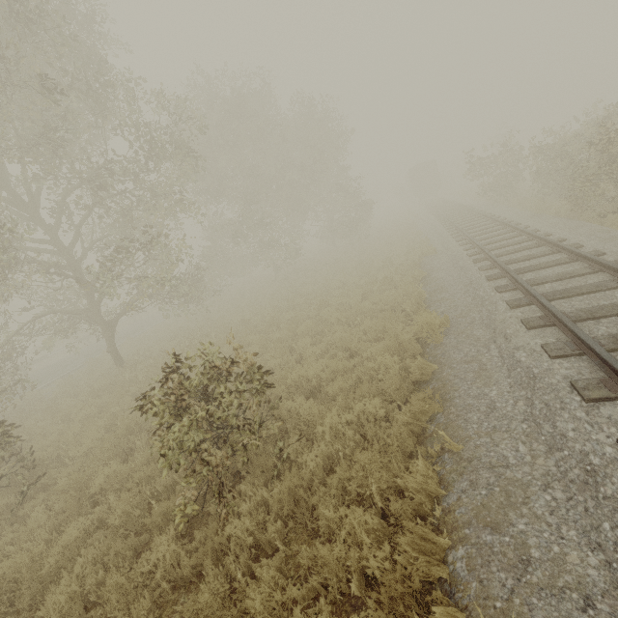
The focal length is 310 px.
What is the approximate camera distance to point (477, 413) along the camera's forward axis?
434 centimetres

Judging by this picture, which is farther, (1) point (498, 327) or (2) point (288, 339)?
(2) point (288, 339)

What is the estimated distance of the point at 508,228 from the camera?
41.8ft

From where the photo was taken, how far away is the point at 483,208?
20.7 meters

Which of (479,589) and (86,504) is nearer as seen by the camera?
(479,589)

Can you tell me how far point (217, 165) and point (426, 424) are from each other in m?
22.2

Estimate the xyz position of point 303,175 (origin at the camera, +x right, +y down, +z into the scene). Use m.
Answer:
(-0.41, -10.23, 23.62)

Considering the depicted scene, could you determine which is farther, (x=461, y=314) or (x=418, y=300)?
(x=418, y=300)

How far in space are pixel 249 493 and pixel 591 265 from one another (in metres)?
8.49

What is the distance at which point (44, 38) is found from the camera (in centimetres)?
1137

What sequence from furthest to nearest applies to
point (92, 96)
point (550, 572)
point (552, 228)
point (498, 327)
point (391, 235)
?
point (391, 235), point (552, 228), point (92, 96), point (498, 327), point (550, 572)

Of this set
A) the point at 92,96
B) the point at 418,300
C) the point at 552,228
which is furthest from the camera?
the point at 552,228

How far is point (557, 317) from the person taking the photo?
524 cm

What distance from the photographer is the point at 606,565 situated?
244cm

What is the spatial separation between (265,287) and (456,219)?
1334 cm

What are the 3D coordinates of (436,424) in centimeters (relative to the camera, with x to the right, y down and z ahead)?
(196, 177, 473)

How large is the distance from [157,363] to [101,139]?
11.2 meters

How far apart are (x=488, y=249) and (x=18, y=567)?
13.8 metres

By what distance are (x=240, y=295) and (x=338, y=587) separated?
2037 cm

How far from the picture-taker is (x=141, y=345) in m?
18.8

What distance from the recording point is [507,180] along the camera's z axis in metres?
20.0

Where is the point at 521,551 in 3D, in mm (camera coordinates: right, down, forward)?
(1871, 2134, 2715)

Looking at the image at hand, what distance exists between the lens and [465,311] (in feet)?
24.5
